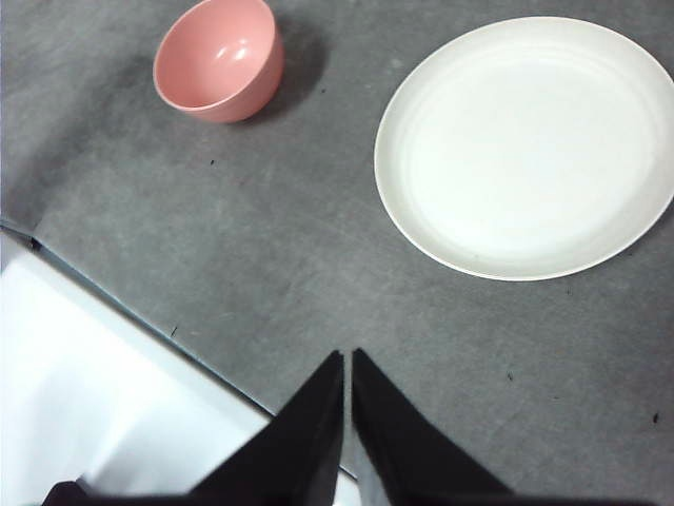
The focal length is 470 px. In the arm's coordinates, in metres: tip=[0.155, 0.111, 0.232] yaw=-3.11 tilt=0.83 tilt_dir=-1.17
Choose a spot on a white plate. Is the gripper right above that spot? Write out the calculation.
White plate: at (524, 147)
Going straight down, the gripper lands at: (467, 415)
Offset right in the picture ≈ 0.060 m
Offset up in the picture ≈ 0.186 m
Picture right, in the arm's axes = (cos(yaw), sin(yaw)) = (cos(-3.11), sin(-3.11)) = (-1.000, -0.032)
Picture up, in the arm's axes = (-sin(yaw), cos(yaw)) = (0.032, -1.000)
Move = offset right × picture right + offset up × picture up = 0.060 × (-1.000, -0.032) + 0.186 × (0.032, -1.000) = (-0.054, -0.188) m
Goal = tip + move = (0.155, 0.111) + (-0.054, -0.188) = (0.101, -0.077) m
Distance to move = √((-0.054)² + (-0.188)²) = 0.196 m
Lined up (within 0.02 m)? 0.196 ≥ 0.02, so no
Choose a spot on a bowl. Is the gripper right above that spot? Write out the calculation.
Bowl: at (218, 60)
Going straight down, the gripper lands at: (467, 415)
Offset right in the picture ≈ -0.216 m
Offset up in the picture ≈ 0.346 m
Picture right, in the arm's axes = (cos(yaw), sin(yaw)) = (cos(-3.11), sin(-3.11)) = (-1.000, -0.032)
Picture up, in the arm's axes = (-sin(yaw), cos(yaw)) = (0.032, -1.000)
Move = offset right × picture right + offset up × picture up = -0.216 × (-1.000, -0.032) + 0.346 × (0.032, -1.000) = (0.227, -0.339) m
Goal = tip + move = (0.155, 0.111) + (0.227, -0.339) = (0.382, -0.228) m
Distance to move = √(0.227² + (-0.339)²) = 0.408 m
Lined up (within 0.02 m)? 0.408 ≥ 0.02, so no
